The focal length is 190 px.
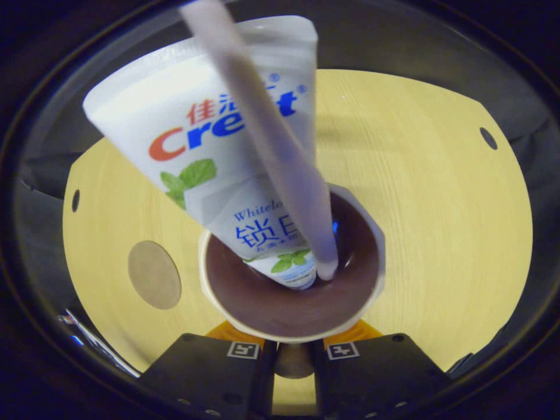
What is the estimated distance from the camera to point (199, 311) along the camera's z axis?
0.151m

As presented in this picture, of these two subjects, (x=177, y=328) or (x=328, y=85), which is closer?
(x=177, y=328)

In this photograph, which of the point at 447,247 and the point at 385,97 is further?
the point at 385,97

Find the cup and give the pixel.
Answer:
(293, 326)

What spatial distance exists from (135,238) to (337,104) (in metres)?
0.306

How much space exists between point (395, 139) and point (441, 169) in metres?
0.075

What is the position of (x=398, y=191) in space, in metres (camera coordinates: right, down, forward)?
(0.117, -0.022, 0.160)

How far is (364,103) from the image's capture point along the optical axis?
18.9 centimetres

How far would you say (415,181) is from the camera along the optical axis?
161 mm

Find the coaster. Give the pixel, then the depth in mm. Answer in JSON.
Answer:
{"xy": [154, 274], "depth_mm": 161}

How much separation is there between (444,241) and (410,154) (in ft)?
0.393

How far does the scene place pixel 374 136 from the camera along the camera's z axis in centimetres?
17.5

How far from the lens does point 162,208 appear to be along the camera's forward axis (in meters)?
0.180

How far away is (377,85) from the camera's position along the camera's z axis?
0.653ft

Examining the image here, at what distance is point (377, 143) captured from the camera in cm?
17.3

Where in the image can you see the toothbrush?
(275, 157)

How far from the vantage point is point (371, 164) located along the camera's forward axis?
0.167 metres

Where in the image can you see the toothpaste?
(217,151)

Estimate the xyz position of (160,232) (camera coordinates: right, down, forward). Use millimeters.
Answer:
(-130, 26, 173)

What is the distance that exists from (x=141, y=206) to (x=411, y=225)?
0.985 ft
